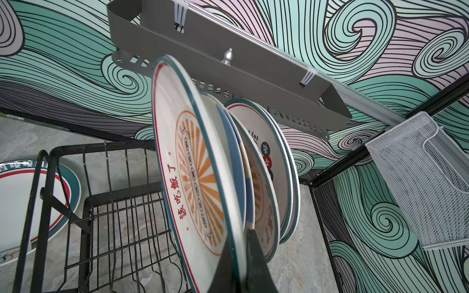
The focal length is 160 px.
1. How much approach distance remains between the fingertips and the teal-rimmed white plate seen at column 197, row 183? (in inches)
approx. 2.3 in
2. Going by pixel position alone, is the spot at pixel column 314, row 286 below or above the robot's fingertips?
below
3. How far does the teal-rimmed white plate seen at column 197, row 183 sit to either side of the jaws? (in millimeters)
39 mm left
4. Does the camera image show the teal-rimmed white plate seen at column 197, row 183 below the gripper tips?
no
